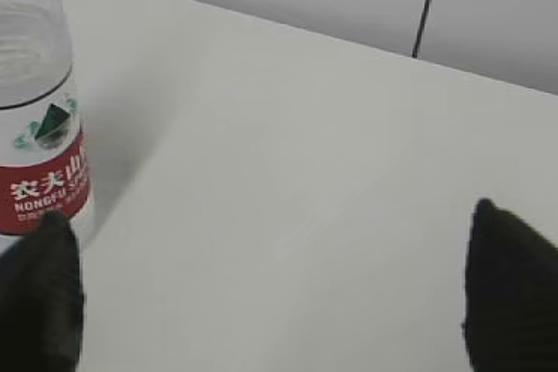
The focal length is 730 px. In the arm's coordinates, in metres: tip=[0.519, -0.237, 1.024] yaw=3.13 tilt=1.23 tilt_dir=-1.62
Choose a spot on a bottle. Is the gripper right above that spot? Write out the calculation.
Bottle: at (2, 57)
Spot straight below the gripper: below the picture
Gap right in the picture ~ -0.101 m
Gap up in the picture ~ 0.176 m
Picture right, in the arm's axes = (cos(yaw), sin(yaw)) = (cos(3.13), sin(3.13)) = (-1.000, 0.012)
Picture up, in the arm's axes = (-sin(yaw), cos(yaw)) = (-0.012, -1.000)
Move = gap right * picture right + gap up * picture up = -0.101 * (-1.000, 0.012) + 0.176 * (-0.012, -1.000) = (0.099, -0.177) m
New position = tip + move = (0.519, -0.237) + (0.099, -0.177) = (0.618, -0.414) m
Distance to move = sqrt(0.099**2 + (-0.177)**2) = 0.203 m
Lined up (within 0.02 m)? 0.203 >= 0.02, so no
